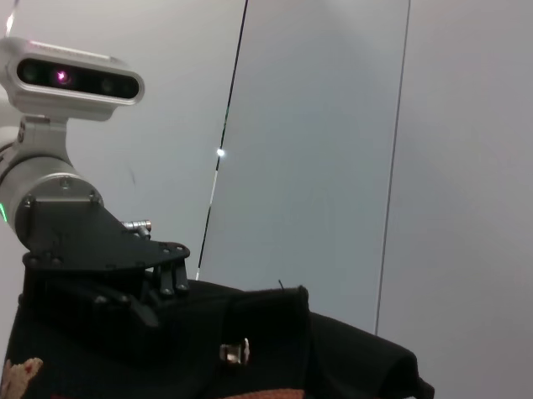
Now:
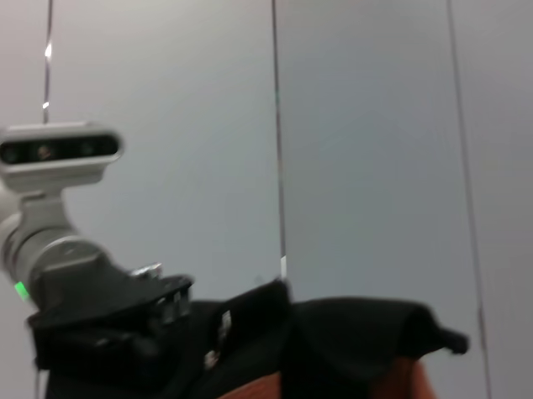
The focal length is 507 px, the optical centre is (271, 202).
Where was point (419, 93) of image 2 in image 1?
[360, 138]
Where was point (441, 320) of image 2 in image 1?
hidden
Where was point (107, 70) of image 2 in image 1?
[67, 41]
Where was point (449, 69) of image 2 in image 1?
[390, 123]
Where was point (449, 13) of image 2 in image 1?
[400, 74]
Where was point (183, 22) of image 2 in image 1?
[153, 16]
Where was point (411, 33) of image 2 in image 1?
[363, 83]
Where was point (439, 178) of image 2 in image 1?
[363, 216]
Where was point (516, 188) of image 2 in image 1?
[428, 237]
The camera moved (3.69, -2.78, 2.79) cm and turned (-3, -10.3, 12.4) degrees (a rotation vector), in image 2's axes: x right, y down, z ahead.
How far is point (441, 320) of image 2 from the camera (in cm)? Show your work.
In image 1: hidden, so can't triangulate
Estimated depth: about 62.4 cm
